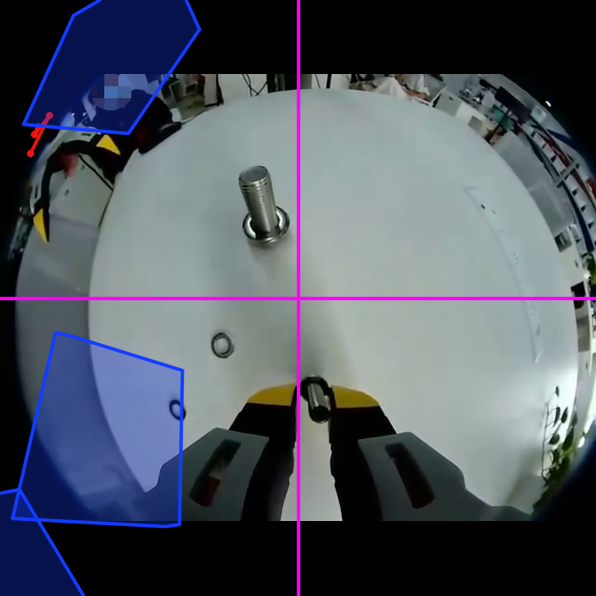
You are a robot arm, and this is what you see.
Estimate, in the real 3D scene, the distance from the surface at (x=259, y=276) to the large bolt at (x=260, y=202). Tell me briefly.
About 5.8 cm.

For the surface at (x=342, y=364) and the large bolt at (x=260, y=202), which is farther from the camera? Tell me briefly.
My answer is the surface at (x=342, y=364).

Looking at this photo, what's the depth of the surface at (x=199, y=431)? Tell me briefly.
Roughly 11.8 cm from the viewpoint.

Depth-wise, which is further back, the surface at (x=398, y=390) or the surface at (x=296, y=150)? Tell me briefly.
The surface at (x=296, y=150) is further away.

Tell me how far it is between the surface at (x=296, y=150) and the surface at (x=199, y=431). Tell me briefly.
Roughly 30.7 cm in a straight line.

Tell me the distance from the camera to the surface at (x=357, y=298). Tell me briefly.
About 14.6 cm from the camera.

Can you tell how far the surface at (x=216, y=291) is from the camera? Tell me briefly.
About 14.6 cm.

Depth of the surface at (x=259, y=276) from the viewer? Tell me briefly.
It's roughly 14.9 cm from the lens.

